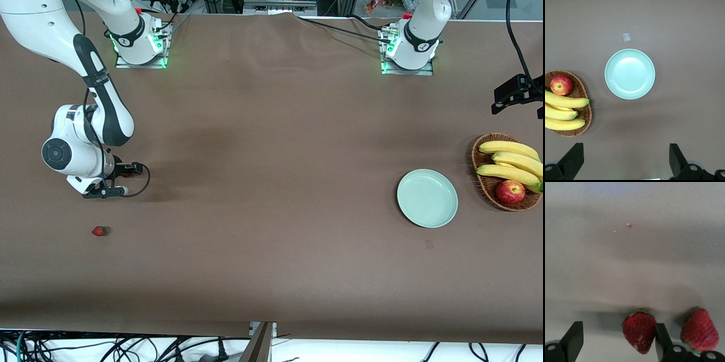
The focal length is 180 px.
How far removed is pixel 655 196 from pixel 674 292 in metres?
0.083

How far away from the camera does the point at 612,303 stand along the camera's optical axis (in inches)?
6.51

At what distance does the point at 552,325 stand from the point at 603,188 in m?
0.138

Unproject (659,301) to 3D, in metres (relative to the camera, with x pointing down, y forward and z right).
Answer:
(0.027, 0.164, 0.023)

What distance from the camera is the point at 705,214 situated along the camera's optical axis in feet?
0.439

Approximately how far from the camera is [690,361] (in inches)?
4.25

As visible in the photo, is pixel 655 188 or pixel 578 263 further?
pixel 578 263

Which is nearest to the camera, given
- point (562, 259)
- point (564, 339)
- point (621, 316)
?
point (564, 339)

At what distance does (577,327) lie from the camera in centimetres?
14.1

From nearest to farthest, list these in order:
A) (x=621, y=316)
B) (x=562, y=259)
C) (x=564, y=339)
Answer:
(x=564, y=339) → (x=562, y=259) → (x=621, y=316)

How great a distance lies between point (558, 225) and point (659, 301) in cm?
10.8

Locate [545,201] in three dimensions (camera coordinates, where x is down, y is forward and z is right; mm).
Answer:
(-54, 132, -69)

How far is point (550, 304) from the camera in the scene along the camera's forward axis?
16.7 centimetres

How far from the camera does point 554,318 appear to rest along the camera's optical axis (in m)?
0.173

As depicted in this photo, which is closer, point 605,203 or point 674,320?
point 605,203

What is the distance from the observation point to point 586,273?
0.154m

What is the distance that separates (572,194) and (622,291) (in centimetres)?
8.9

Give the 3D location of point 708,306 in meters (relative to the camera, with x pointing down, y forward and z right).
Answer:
(0.032, 0.165, 0.068)

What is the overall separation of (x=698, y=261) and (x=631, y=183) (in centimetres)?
8.1

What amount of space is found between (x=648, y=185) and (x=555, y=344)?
12.6cm

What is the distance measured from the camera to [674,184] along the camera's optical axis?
12.6cm

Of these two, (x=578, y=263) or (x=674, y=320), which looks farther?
(x=674, y=320)

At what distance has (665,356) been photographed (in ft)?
0.345
